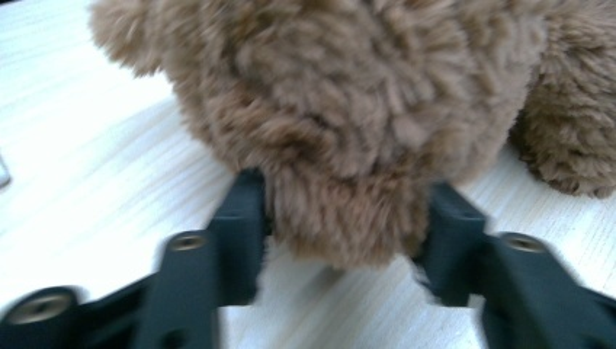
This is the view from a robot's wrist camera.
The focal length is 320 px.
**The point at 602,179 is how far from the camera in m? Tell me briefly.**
About 0.15 m.

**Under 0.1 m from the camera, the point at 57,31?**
No

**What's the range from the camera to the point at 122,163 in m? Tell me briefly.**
Maybe 0.17 m.

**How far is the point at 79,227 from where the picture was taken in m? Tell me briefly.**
Looks like 0.14 m.

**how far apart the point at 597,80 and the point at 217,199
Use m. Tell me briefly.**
About 0.17 m, straight-line.

